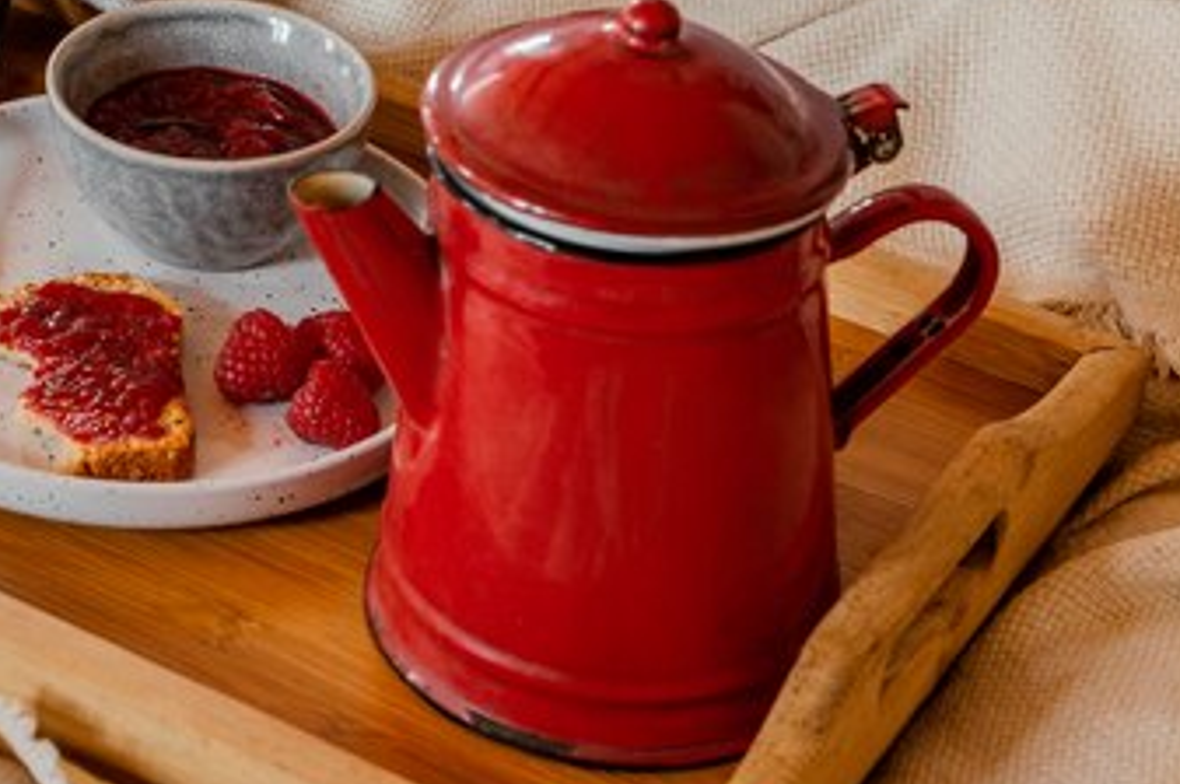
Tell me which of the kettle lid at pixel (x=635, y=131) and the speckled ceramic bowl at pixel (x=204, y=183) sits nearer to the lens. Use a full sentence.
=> For the kettle lid at pixel (x=635, y=131) versus the speckled ceramic bowl at pixel (x=204, y=183), closer to the camera is the kettle lid.
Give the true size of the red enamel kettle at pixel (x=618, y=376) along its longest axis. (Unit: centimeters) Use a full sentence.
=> The length of the red enamel kettle at pixel (x=618, y=376) is about 20.5 centimeters.
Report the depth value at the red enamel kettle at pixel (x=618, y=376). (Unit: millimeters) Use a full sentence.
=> Along the camera's viewing axis, the red enamel kettle at pixel (x=618, y=376) is 941 millimeters out.
